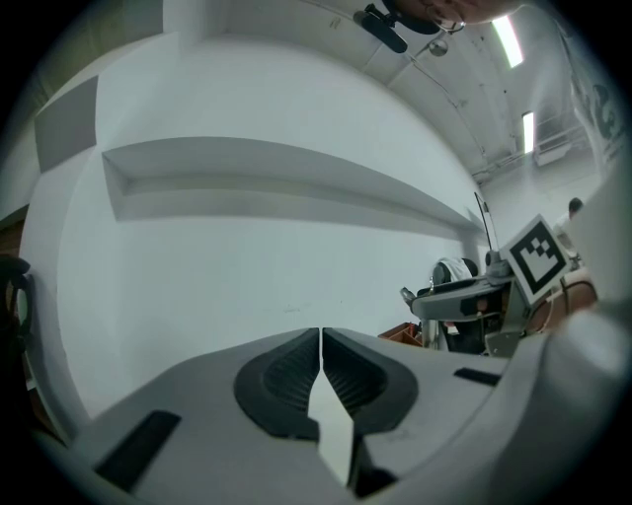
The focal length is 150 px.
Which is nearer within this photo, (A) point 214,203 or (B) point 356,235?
(A) point 214,203

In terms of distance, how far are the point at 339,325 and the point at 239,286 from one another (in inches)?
13.95

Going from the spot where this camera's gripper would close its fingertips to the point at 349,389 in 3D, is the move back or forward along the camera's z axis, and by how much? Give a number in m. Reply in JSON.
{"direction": "back", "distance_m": 0.040}

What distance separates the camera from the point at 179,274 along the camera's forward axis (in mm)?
324

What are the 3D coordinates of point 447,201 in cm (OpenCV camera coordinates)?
(85.5, -33.1, 76.4)

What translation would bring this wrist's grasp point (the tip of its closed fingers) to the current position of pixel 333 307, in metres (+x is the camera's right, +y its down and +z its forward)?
(0.047, 0.138, 0.384)

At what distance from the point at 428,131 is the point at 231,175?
1853mm

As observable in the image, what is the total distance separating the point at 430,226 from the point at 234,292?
1.18 metres

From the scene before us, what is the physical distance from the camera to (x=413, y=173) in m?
0.61

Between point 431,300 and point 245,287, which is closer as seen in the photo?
point 431,300

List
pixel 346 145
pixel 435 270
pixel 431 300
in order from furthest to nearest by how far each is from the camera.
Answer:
pixel 435 270, pixel 346 145, pixel 431 300

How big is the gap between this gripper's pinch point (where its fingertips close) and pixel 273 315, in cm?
35.8

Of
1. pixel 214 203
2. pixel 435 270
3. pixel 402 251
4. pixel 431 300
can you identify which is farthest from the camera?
pixel 435 270

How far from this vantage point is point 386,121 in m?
0.65

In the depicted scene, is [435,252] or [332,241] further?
[435,252]

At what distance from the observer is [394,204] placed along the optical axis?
745 millimetres

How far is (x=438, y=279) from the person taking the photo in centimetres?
77.7

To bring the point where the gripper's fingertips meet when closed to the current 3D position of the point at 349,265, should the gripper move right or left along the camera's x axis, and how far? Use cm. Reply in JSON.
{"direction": "right", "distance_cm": 11.2}

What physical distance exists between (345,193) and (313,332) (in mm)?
610

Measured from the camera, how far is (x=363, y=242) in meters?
0.60

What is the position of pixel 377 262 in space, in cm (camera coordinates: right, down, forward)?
(26.0, 4.7, 61.3)

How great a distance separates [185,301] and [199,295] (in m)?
0.05

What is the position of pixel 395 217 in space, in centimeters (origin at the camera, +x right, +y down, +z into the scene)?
(41.5, -18.4, 72.7)

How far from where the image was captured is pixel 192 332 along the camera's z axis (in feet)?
1.01

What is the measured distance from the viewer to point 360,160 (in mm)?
453

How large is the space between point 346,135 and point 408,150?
47.4 cm

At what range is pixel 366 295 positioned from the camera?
560 millimetres
